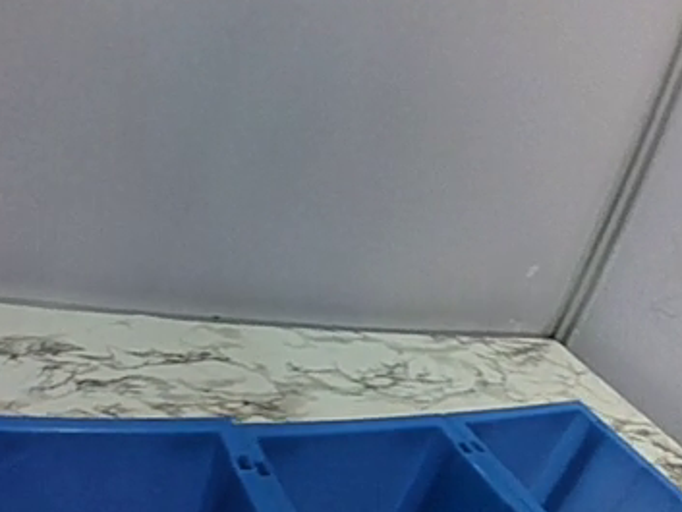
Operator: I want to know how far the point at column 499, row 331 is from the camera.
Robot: The point at column 499, row 331 sits 92.8cm from the camera.
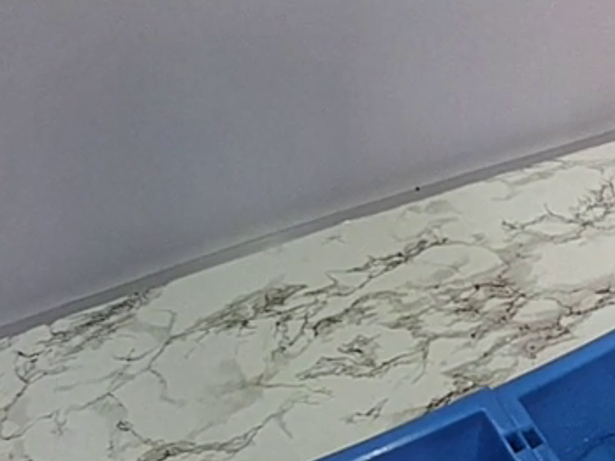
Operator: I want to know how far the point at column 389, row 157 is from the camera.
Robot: The point at column 389, row 157 sits 60.6cm from the camera.
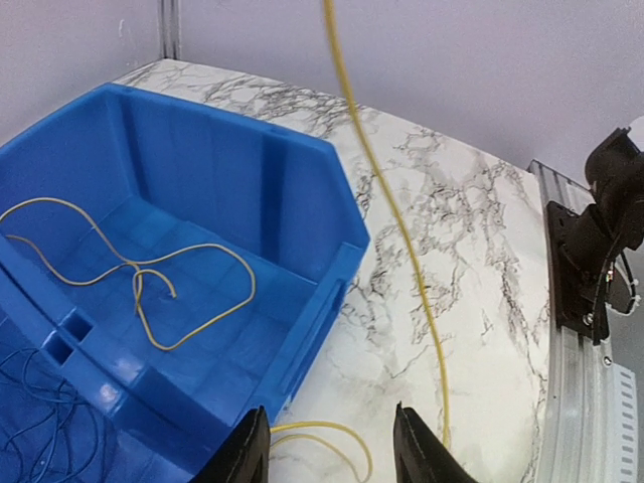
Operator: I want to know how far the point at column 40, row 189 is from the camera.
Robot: The point at column 40, row 189 sits 18.4cm from the camera.
